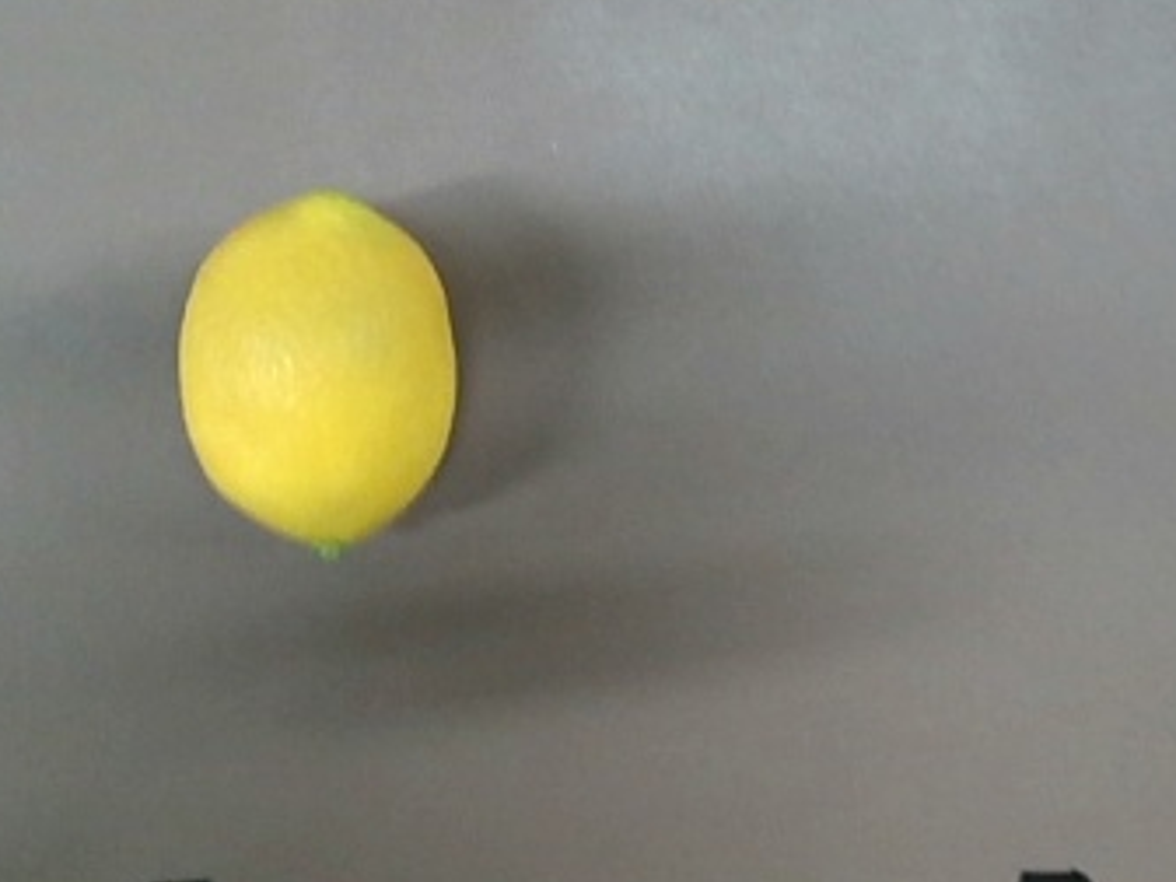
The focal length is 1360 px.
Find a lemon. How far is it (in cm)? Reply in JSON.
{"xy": [320, 334], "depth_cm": 30.4}
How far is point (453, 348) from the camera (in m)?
0.340
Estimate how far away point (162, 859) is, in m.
0.385
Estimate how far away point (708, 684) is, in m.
0.382
